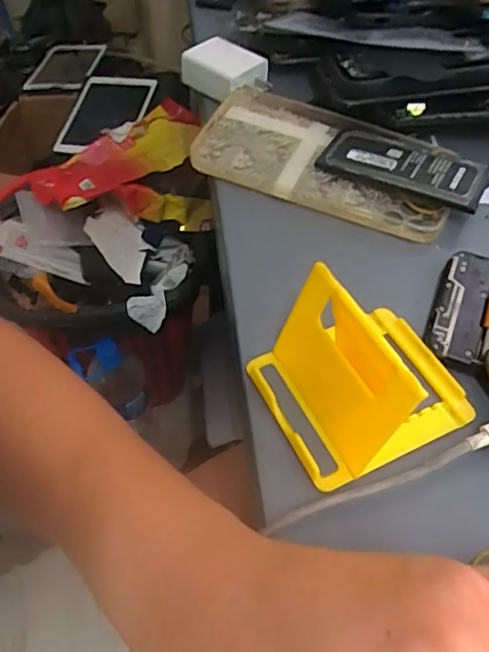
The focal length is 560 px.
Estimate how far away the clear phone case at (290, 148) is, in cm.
35.4
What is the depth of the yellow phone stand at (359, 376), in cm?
23.7
